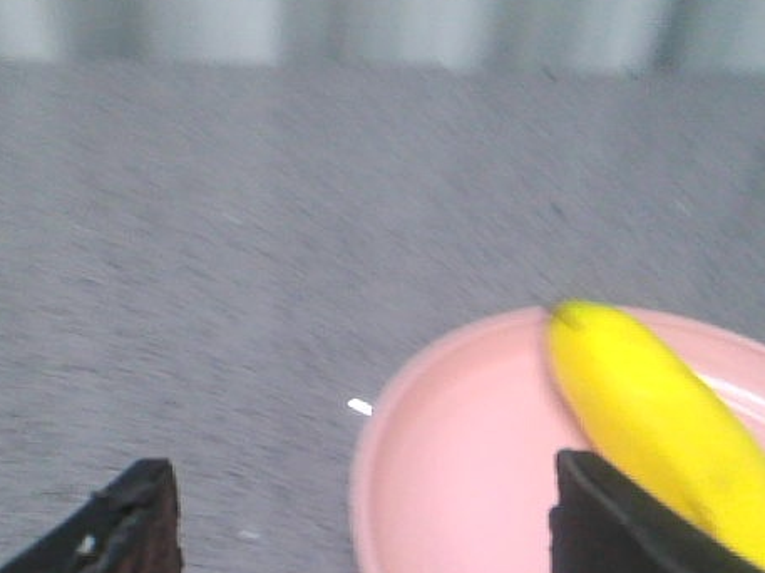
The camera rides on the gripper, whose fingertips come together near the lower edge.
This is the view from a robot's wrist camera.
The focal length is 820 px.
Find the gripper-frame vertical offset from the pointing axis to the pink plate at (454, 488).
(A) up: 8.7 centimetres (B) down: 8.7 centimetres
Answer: (B)
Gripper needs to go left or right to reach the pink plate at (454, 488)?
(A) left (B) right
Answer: (B)
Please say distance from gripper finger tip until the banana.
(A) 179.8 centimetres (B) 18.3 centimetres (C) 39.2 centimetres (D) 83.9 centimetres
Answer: (B)
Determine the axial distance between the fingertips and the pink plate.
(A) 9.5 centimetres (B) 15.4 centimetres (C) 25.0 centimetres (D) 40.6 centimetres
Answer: (B)
